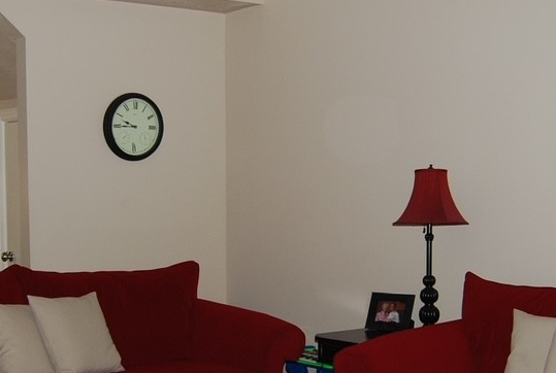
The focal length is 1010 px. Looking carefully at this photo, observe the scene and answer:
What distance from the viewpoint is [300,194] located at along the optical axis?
5.89 m

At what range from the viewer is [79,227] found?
18.8 ft

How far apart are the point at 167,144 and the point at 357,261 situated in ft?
4.60

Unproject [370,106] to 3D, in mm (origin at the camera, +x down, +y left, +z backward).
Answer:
(-420, -491, -5490)

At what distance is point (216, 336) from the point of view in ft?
16.4

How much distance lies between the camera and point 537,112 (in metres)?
4.70

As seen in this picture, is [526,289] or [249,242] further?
[249,242]

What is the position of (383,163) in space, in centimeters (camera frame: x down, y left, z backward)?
(-12, -55, -542)

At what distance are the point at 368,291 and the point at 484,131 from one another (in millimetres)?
1112

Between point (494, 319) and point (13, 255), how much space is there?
3.41 meters

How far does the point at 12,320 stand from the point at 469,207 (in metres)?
2.23

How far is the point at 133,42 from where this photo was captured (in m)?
5.98

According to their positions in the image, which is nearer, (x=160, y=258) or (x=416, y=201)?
(x=416, y=201)

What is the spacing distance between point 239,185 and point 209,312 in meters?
1.35

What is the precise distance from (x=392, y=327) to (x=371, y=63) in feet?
4.67

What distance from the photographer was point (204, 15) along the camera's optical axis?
248 inches

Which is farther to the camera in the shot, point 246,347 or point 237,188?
point 237,188

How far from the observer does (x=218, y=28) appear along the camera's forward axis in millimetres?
6375

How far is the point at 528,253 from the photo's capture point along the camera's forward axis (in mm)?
4722

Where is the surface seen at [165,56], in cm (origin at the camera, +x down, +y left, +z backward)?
(-77, 67, -611)

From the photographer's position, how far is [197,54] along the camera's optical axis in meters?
6.27
